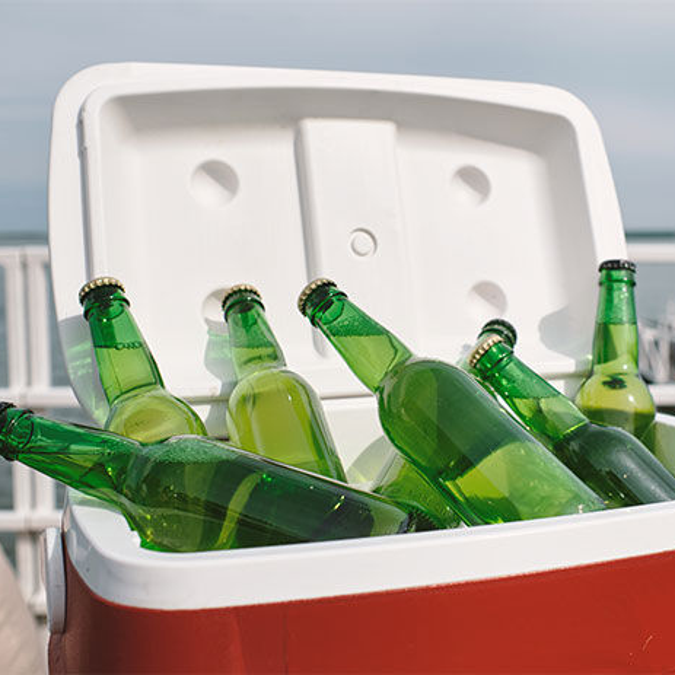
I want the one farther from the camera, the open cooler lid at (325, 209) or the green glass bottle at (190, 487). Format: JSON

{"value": "open cooler lid"}

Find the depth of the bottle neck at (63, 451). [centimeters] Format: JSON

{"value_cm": 65.6}

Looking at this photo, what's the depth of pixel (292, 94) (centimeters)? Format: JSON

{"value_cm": 95.2}

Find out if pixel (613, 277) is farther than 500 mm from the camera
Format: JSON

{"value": true}

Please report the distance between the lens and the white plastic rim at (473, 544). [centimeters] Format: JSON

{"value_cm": 56.0}

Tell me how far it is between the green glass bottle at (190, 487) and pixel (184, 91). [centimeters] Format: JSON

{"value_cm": 39.1}

